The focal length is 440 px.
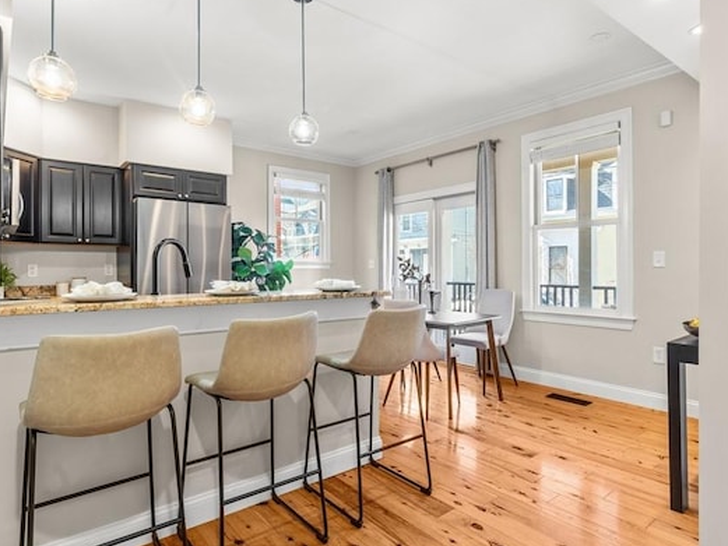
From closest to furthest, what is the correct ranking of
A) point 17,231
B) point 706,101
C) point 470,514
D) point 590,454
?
point 706,101 < point 470,514 < point 590,454 < point 17,231

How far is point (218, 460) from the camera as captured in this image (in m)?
1.90

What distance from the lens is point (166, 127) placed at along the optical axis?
4.34 metres

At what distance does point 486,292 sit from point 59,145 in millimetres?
4395

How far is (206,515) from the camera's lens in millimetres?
2031

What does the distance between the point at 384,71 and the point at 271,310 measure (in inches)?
96.8

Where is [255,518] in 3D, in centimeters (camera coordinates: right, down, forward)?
(-53, 118, 208)

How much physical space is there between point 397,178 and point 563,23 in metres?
3.10

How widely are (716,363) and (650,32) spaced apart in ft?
7.50

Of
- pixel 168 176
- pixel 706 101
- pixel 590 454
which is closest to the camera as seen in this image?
pixel 706 101

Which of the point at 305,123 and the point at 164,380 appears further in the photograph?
the point at 305,123

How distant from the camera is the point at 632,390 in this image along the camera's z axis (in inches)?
152

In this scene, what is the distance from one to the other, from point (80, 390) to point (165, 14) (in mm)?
2510

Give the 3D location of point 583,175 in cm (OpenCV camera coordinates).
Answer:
(200, -90, 416)

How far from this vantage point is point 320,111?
460cm

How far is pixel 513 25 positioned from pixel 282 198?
3.54m

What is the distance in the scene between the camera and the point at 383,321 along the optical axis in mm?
2133

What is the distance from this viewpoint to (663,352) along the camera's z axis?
3689mm

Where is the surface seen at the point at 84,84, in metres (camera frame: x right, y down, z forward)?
(-2.46, -1.66, 3.76)

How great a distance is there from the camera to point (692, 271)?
3.51 metres

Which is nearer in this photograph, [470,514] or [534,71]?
[470,514]

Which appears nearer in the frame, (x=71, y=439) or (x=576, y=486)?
(x=71, y=439)

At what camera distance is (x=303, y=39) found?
123 inches
